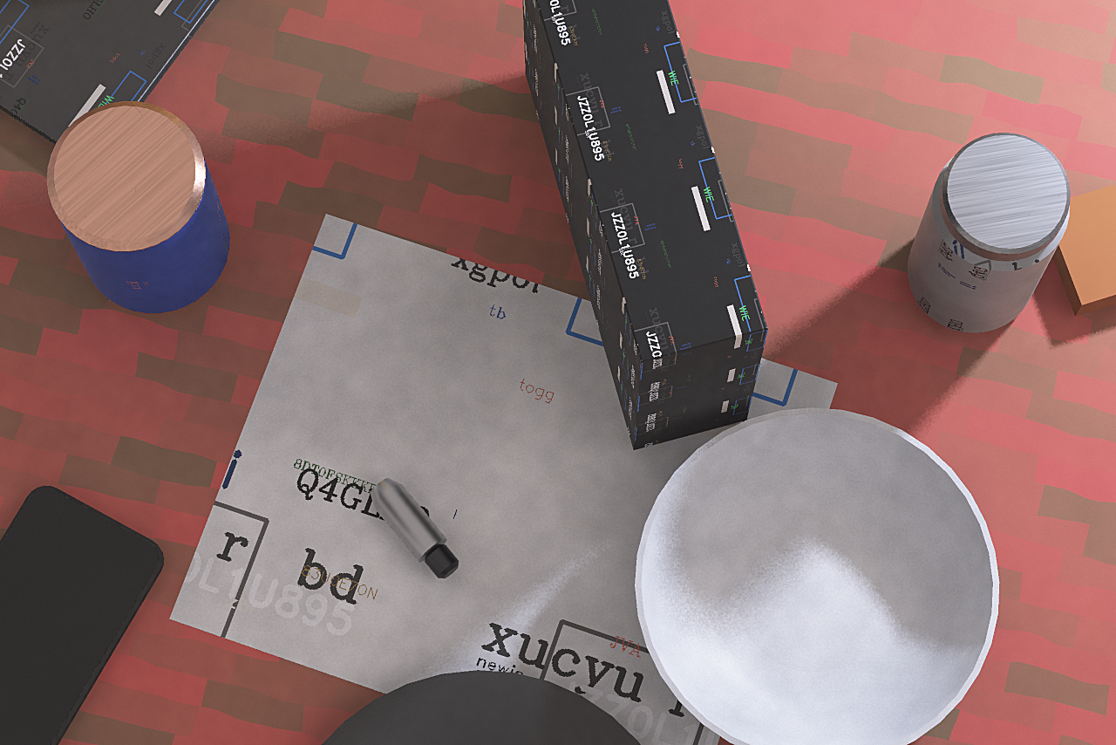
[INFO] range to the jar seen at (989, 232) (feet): 4.4
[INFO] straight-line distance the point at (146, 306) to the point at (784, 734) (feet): 1.2
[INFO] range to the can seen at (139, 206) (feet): 4.4
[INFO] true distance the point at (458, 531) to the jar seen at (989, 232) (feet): 1.0
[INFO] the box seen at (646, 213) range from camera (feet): 4.3
